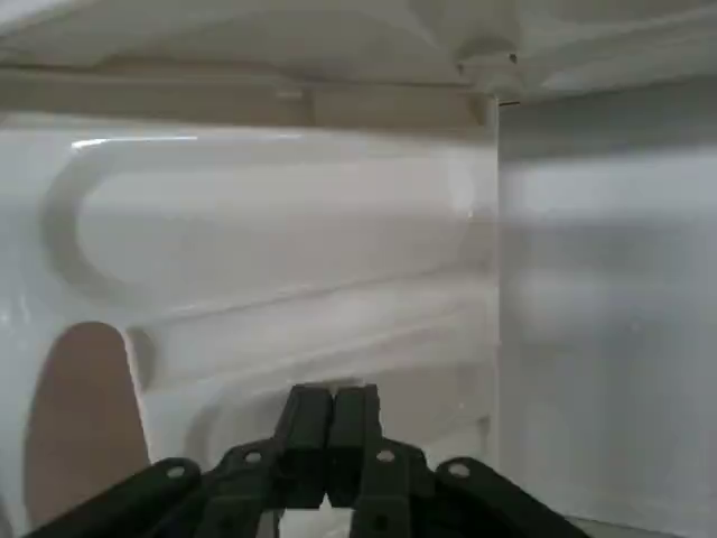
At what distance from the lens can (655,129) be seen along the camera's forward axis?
0.201 meters

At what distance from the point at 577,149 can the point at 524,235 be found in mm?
49

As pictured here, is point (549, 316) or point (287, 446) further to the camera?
point (549, 316)

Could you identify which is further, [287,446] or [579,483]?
[579,483]

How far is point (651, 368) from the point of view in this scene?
0.220 metres

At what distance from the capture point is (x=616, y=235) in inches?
8.43

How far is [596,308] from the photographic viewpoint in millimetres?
224

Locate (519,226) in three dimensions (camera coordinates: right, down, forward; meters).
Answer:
(0.084, -0.025, 0.230)

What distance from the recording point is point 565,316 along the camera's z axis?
230 millimetres

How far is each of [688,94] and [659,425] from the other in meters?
0.164

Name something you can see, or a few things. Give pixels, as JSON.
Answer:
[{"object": "white inner panel", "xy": [281, 248]}]

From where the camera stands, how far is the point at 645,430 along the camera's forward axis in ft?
0.744

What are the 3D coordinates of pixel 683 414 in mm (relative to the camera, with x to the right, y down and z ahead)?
(164, 72, 219)

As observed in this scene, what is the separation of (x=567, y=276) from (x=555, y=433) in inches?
3.59

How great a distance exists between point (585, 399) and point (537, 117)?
15.3 cm

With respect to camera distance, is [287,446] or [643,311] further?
[643,311]

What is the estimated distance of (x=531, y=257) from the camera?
23.1 centimetres

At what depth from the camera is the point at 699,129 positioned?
7.69 inches
